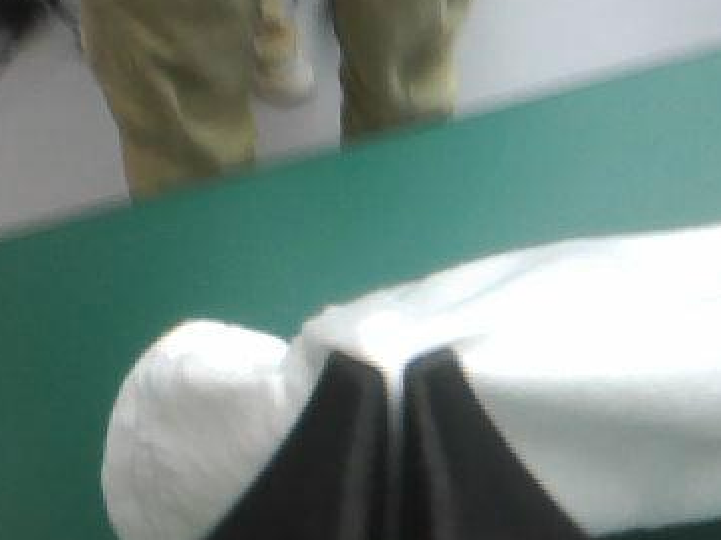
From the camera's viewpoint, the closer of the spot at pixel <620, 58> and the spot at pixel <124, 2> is the spot at pixel <124, 2>.
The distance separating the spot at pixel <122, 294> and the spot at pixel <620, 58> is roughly 1331 millimeters.
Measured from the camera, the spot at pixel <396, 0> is 870 millimeters away.
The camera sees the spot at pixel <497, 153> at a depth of 515 millimeters.
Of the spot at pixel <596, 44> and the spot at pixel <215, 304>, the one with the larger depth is the spot at pixel <596, 44>.
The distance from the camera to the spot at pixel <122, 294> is 485 millimeters.
